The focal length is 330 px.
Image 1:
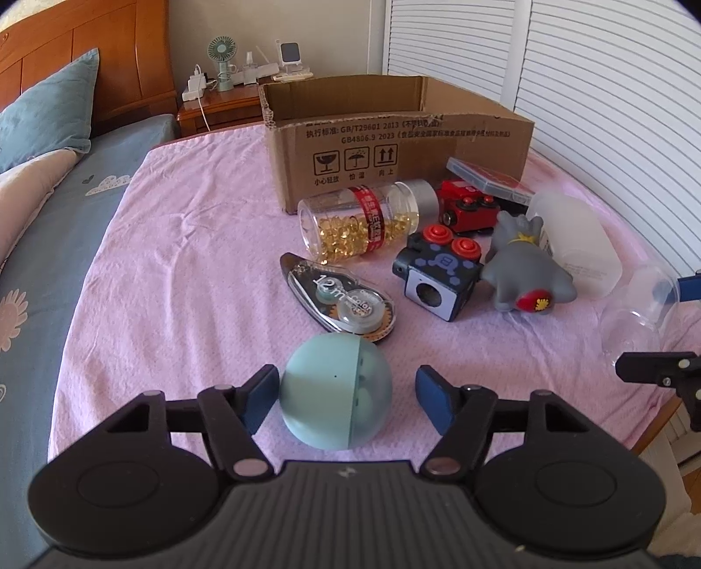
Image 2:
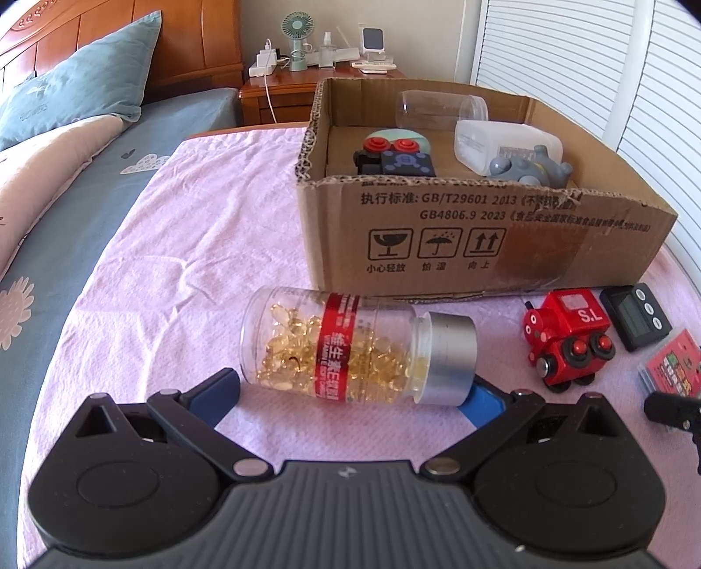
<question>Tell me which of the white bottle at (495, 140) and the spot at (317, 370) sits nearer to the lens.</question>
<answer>The spot at (317, 370).</answer>
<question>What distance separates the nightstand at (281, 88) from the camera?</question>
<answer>Approx. 713 millimeters.</answer>
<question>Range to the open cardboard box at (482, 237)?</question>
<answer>Approx. 147 millimeters.</answer>
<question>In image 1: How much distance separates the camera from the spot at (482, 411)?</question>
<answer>Approx. 82 millimeters.</answer>
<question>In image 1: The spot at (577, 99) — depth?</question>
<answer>Approx. 423 millimeters.</answer>
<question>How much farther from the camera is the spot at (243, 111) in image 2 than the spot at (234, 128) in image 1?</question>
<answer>327 millimeters.</answer>
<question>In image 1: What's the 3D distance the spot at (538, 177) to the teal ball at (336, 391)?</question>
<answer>Approx. 368 millimeters.</answer>
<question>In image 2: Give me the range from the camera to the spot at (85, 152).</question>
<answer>Approx. 494 millimeters.</answer>
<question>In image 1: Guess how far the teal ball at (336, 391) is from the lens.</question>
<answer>Approx. 126 millimeters.</answer>
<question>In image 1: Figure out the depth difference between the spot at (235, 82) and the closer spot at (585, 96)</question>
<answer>Approx. 531 millimeters.</answer>
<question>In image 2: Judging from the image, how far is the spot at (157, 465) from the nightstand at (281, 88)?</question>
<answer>Approx. 883 millimeters.</answer>
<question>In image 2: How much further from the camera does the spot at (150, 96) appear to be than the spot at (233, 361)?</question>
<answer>Approx. 627 millimeters.</answer>
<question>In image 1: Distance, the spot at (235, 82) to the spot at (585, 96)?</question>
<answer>Approx. 1065 millimeters.</answer>
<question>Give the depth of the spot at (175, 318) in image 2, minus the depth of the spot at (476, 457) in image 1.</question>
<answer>111 millimeters.</answer>
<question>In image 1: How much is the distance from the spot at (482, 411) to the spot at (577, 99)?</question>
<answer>Approx. 670 millimeters.</answer>
